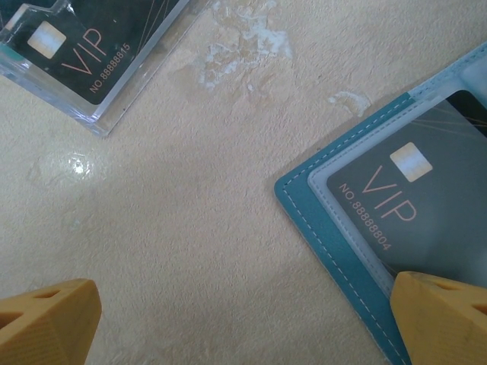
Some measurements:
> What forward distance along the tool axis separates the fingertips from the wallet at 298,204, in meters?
0.022
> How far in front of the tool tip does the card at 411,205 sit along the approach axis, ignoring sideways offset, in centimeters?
1.3
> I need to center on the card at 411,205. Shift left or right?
right
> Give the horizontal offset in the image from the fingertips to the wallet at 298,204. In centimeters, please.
right by 2.0
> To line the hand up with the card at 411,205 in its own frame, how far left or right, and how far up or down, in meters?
right by 0.054 / up by 0.023
